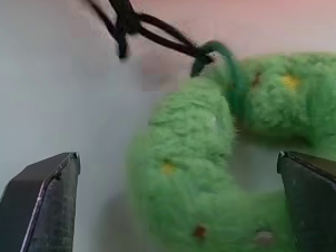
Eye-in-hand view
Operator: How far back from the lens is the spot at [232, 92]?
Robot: 12.0 centimeters
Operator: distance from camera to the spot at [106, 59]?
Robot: 13.5 centimeters
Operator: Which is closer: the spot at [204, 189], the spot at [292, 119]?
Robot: the spot at [204, 189]
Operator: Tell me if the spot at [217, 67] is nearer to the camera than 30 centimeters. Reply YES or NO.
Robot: YES
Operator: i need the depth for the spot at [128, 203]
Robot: 11.1 centimeters
